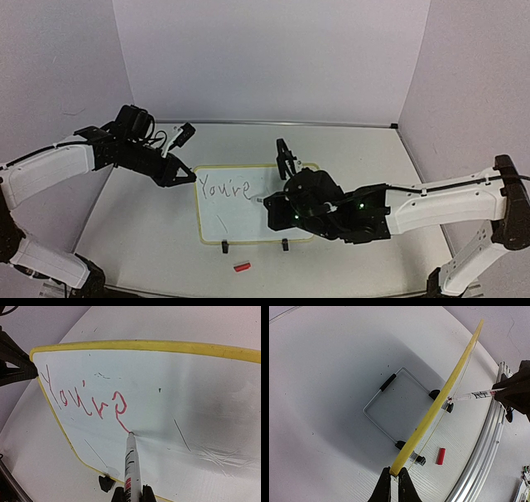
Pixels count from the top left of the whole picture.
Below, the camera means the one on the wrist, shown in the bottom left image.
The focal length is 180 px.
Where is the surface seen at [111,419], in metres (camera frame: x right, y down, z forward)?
(-0.019, 0.015, 0.167)

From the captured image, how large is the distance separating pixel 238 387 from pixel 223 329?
0.360 metres

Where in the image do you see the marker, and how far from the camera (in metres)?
(131,457), 0.125 metres

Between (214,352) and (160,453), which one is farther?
(160,453)

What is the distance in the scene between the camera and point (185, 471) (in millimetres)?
154

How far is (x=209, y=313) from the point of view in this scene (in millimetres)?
402

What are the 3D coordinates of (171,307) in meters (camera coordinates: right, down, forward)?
(0.124, -0.293, 0.469)

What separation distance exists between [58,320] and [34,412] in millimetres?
373

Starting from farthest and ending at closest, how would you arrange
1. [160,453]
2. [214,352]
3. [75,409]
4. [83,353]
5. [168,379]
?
[75,409] > [160,453] > [83,353] > [168,379] > [214,352]

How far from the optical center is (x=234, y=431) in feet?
0.336

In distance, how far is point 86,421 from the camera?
19.5 centimetres

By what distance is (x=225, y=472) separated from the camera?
127 millimetres

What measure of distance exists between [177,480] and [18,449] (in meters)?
0.437

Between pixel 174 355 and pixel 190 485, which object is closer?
pixel 174 355

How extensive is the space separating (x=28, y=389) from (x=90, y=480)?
0.411 meters

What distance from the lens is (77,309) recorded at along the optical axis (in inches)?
25.28

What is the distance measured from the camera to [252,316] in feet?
1.133

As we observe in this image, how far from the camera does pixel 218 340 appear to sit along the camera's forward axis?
34.7cm
